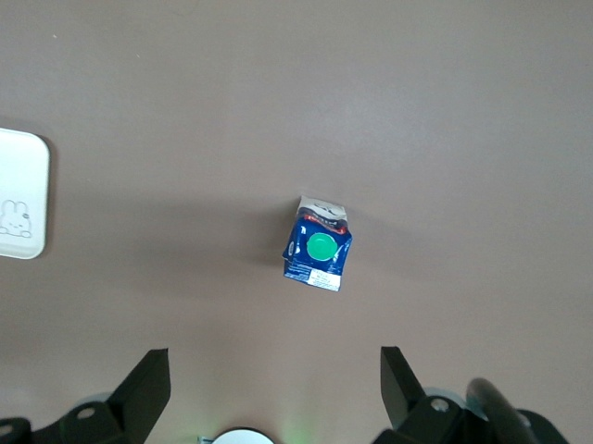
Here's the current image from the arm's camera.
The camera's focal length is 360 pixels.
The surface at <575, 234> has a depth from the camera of 24.2 in.
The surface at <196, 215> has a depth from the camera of 24.5 in.
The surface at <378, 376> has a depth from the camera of 26.3 in.
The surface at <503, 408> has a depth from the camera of 4.1 in.
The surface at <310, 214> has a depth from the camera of 18.5 in.
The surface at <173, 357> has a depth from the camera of 26.3 in.
